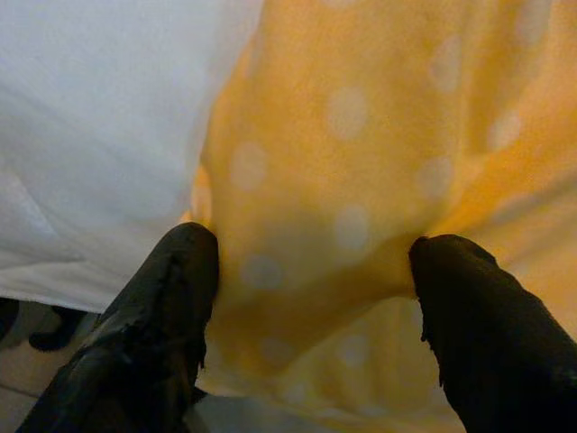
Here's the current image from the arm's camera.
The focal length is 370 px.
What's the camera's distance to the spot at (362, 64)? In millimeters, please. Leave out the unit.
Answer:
75
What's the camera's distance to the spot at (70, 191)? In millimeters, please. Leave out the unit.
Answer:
119
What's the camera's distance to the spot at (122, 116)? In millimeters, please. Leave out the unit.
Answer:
108
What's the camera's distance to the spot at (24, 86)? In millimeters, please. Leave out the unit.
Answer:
107
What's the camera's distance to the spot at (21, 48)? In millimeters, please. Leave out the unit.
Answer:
104
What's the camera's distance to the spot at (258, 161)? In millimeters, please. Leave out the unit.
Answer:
86
